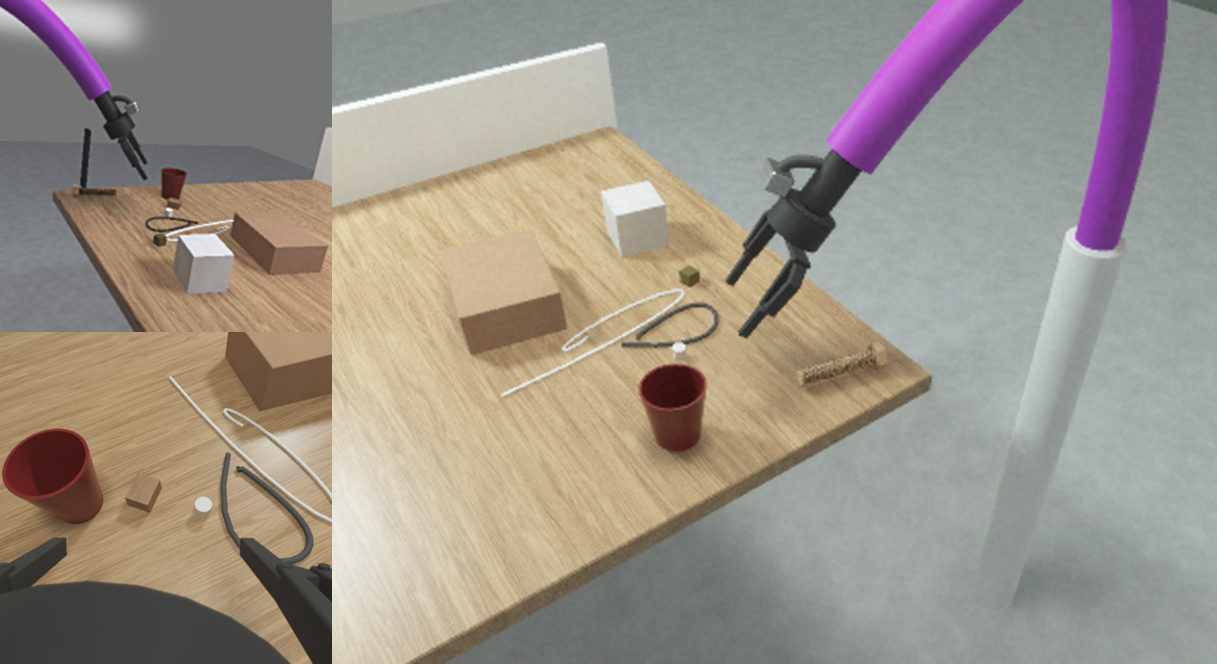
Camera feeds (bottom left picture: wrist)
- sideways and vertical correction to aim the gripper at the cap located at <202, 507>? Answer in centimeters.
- 4.4 cm right, 0.6 cm up
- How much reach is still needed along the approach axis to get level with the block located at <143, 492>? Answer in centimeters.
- 11.6 cm
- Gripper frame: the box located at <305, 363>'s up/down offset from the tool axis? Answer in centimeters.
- 16.4 cm up
